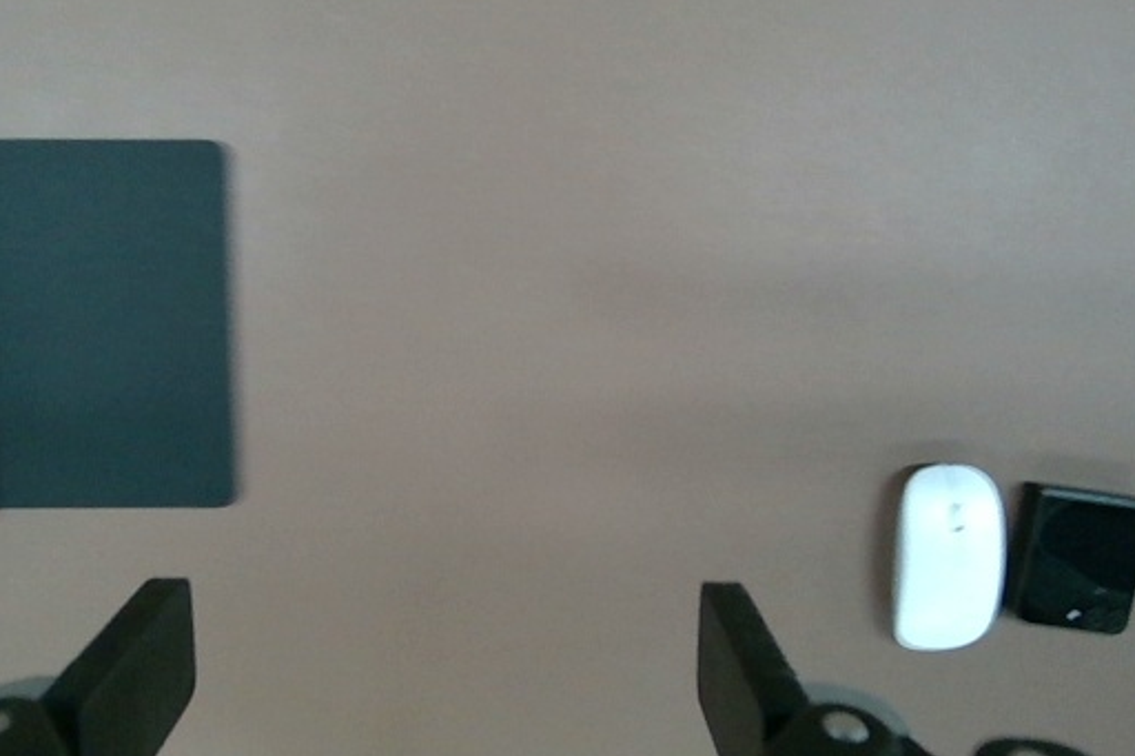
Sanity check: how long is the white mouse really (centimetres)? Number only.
10.8
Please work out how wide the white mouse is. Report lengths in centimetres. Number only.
6.0
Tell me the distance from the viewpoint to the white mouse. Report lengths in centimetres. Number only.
48.7
